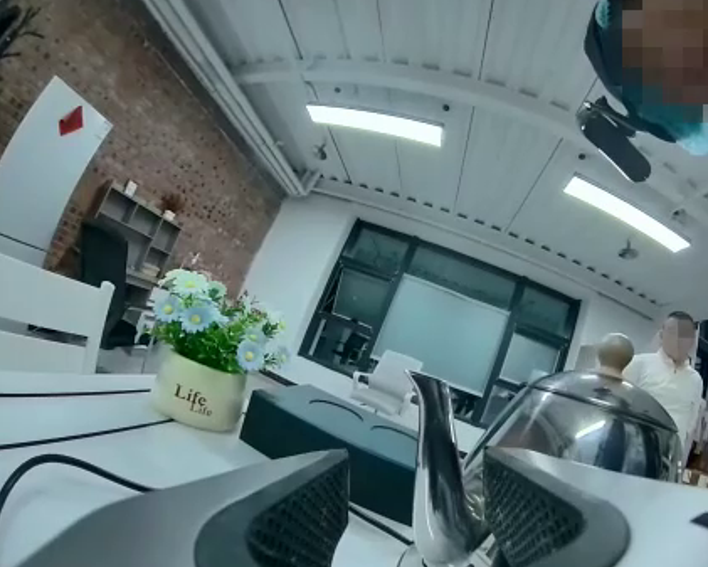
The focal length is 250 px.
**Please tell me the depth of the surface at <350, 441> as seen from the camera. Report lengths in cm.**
24.6

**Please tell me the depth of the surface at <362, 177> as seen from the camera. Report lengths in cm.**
341.0

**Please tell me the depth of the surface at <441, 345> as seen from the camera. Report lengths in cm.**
308.4

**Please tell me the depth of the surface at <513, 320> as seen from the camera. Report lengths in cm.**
291.7

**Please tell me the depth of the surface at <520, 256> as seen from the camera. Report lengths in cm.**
279.0

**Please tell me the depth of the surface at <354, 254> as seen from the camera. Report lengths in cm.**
384.1

